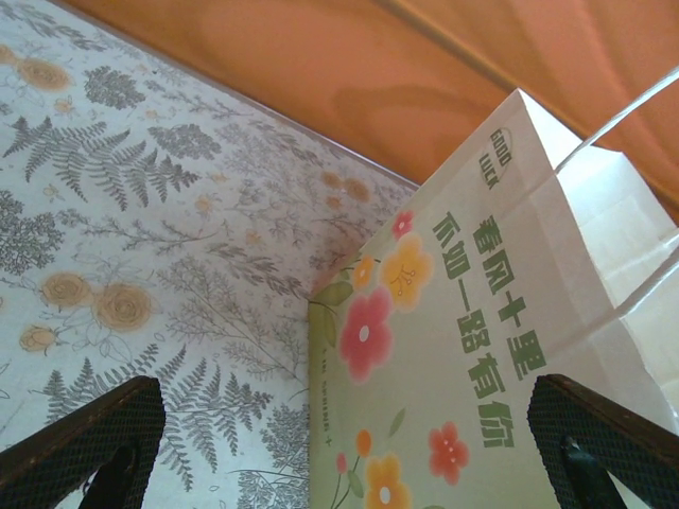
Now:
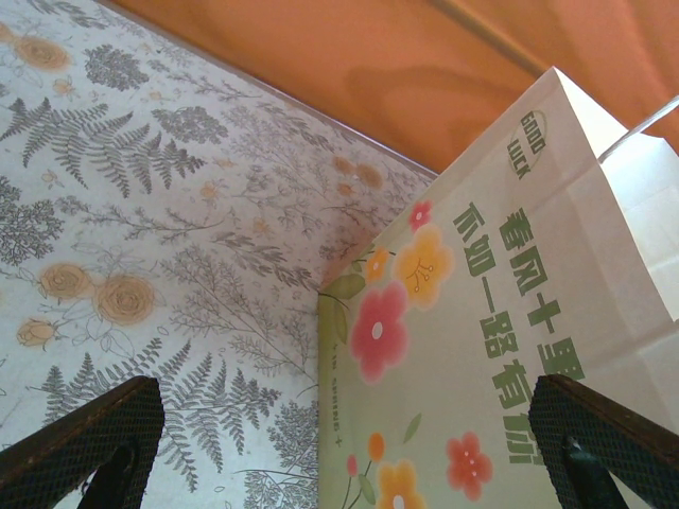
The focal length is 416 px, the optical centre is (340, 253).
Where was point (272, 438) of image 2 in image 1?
[264, 440]
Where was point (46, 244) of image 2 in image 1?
[47, 254]
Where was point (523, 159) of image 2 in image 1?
[493, 171]
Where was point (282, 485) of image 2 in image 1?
[275, 484]
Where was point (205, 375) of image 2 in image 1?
[200, 380]
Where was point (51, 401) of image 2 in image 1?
[52, 403]
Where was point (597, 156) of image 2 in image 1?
[554, 167]
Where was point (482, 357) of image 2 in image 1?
[459, 353]
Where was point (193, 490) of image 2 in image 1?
[189, 489]
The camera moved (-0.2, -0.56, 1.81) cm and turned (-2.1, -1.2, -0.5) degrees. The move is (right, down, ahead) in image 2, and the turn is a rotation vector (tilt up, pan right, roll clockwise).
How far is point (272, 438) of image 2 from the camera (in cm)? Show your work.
Match in image 1: (264, 440)
Lens distortion: small
Without the rotation = (264, 440) rotated by (2.1, 1.2, 0.5) degrees = (273, 421)
Shift in y = 421 - 438 = -17 px
Pixels from centre = 421 - 253 = 168 px
Depth = (focal length * move down - pixels from centre * move ahead) / shift = (416 * (-0.56) - 168 * 1.81) / (-17) = (-232.96 - 304.08) / (-17) = -537.04 / (-17) = 31.6 cm
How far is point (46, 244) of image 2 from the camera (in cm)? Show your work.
Match in image 1: (47, 254)
Lens distortion: small
Without the rotation = (47, 254) rotated by (2.1, 1.2, 0.5) degrees = (60, 236)
Shift in x = 60 - 46 = 14 px
Pixels from centre = 60 - 340 = -280 px
Depth = (focal length * move right - pixels from centre * move ahead) / shift = (416 * (-0.2) - (-280) * 1.81) / 14 = (-83.2 - (-506.8)) / 14 = 423.6 / 14 = 30.3 cm
